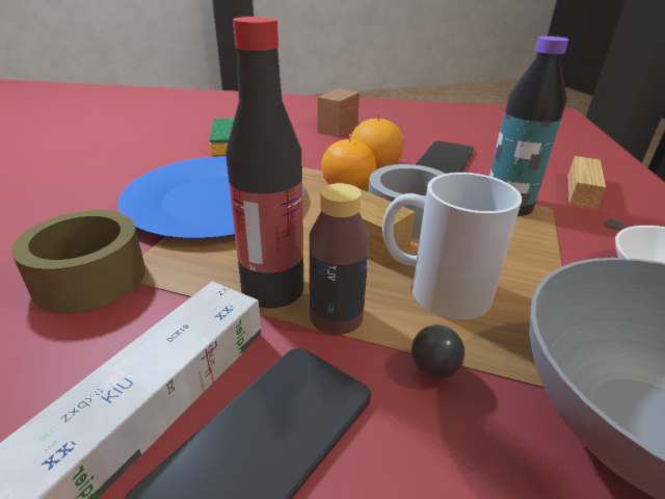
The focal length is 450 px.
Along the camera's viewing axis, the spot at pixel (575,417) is 24.8 centimetres out.
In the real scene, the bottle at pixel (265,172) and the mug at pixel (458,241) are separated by 16.1 centimetres, point to point.
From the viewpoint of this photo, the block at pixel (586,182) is 57.7 centimetres away.
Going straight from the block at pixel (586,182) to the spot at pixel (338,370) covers 44.0 centimetres.
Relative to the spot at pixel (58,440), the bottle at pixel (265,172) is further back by 8.0 centimetres.
